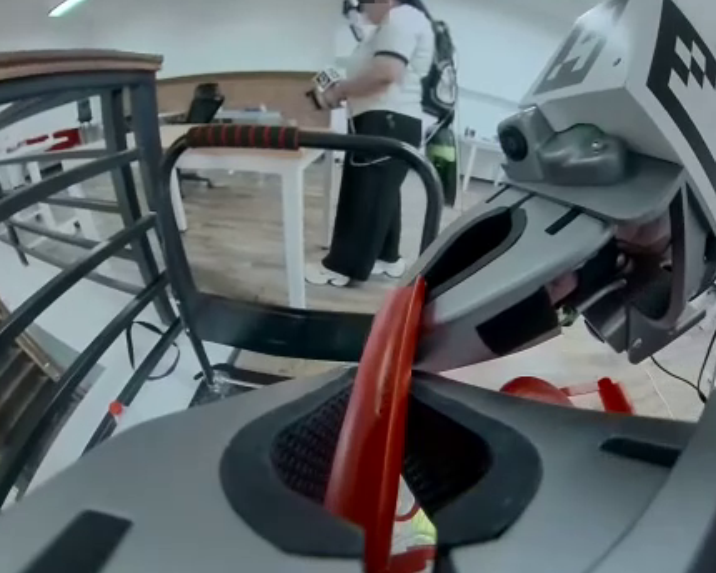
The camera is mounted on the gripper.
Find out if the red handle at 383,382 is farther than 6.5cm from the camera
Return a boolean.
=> true
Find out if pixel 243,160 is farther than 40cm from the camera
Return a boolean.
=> true
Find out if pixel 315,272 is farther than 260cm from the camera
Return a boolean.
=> false
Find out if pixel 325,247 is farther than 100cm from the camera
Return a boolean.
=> true
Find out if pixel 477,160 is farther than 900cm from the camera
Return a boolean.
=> false
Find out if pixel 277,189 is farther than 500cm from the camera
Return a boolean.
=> false
